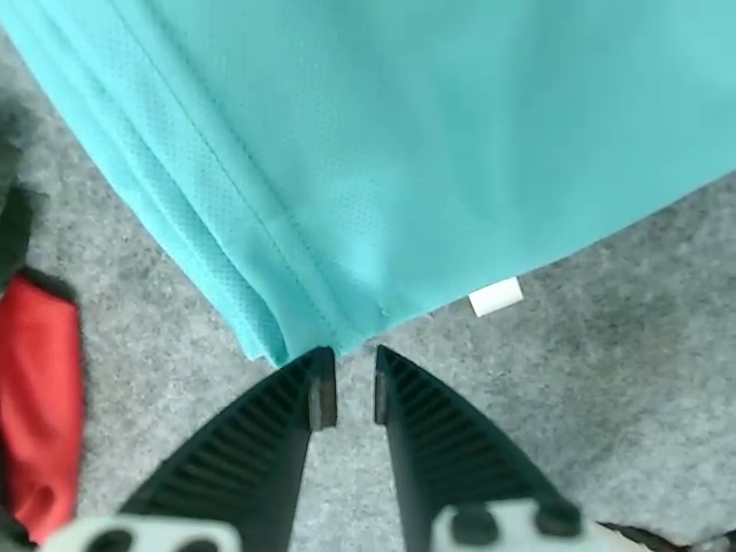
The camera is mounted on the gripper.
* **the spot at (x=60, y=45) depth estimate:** 107 millimetres
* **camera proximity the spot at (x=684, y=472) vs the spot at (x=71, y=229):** The spot at (x=71, y=229)
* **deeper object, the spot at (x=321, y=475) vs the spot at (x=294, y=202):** The spot at (x=321, y=475)
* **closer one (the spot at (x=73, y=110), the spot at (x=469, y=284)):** The spot at (x=73, y=110)
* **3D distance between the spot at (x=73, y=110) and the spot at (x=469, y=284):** 104 millimetres
